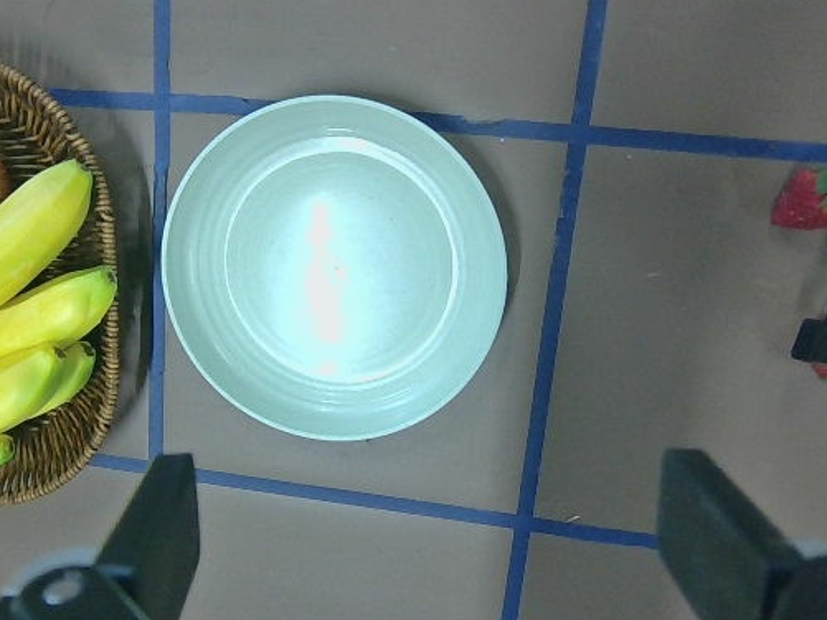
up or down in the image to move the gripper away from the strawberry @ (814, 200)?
down
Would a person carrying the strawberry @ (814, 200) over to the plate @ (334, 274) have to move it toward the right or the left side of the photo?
left
